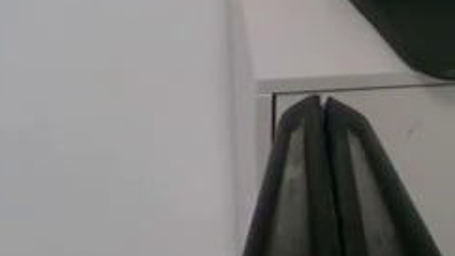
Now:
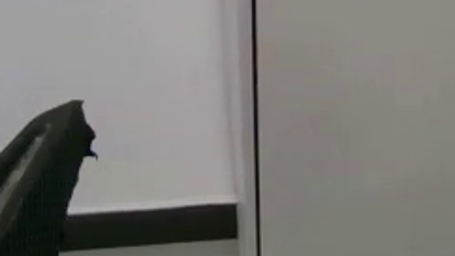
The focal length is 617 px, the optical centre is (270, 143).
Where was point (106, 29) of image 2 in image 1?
[130, 217]
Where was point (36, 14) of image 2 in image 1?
[68, 209]
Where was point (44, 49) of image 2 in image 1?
[74, 234]
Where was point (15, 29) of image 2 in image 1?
[49, 220]
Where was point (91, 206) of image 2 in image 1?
out of view
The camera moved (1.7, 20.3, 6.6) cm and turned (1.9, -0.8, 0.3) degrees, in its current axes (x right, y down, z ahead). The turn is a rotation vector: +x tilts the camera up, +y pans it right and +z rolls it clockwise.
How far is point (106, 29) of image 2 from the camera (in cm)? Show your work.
In image 1: (130, 217)
Lens distortion: small
Without the rotation = (130, 217) rotated by (-1.9, 0.8, -0.3) degrees = (139, 238)
Disparity in y = 238 - 29 = 209 px
Pixels from centre = 238 - 143 = 95 px
Depth = (focal length × move down - pixels from centre × move ahead) / disparity = (617 × 20.3 - 95 × 6.6) / 209 = (12525.1 - 627) / 209 = 11898.1 / 209 = 56.9 cm
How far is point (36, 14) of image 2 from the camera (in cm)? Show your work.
In image 1: (68, 209)
Lens distortion: small
Without the rotation = (68, 209) rotated by (-1.9, 0.8, -0.3) degrees = (77, 230)
Disparity in y = 230 - 14 = 216 px
Pixels from centre = 230 - 143 = 87 px
Depth = (focal length × move down - pixels from centre × move ahead) / disparity = (617 × 20.3 - 87 × 6.6) / 216 = (12525.1 - 574.2) / 216 = 11950.9 / 216 = 55.3 cm
